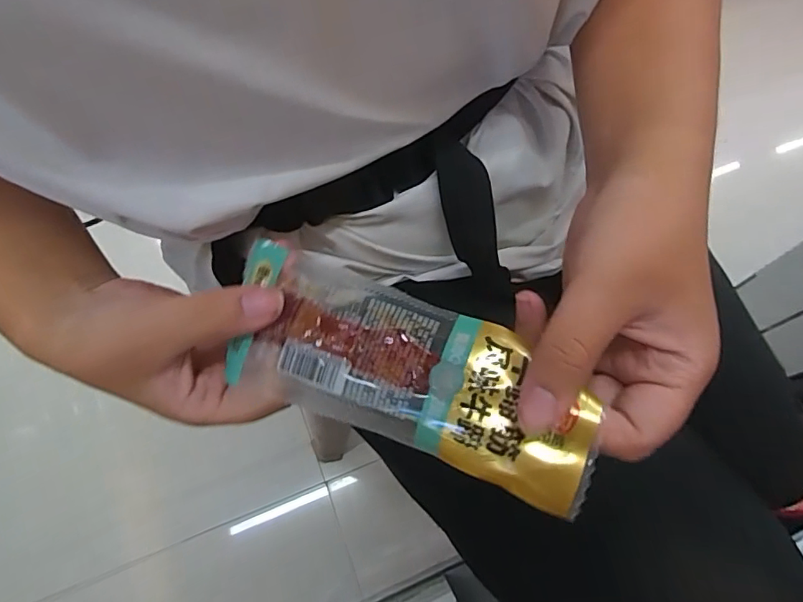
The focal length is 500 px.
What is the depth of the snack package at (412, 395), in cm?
22.0
